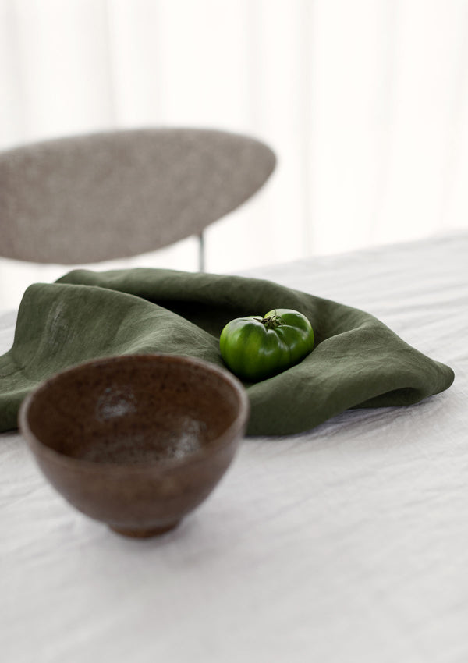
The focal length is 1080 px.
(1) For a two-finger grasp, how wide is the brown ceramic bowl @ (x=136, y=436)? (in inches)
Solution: 5.3 inches.
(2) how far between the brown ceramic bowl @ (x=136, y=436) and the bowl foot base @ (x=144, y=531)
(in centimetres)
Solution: 6.9 centimetres.
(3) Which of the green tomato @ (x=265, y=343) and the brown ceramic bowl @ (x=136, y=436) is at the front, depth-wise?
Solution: The brown ceramic bowl.
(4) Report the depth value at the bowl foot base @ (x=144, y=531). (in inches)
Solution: 25.6 inches.
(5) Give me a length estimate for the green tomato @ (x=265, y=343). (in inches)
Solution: 2.8 inches.
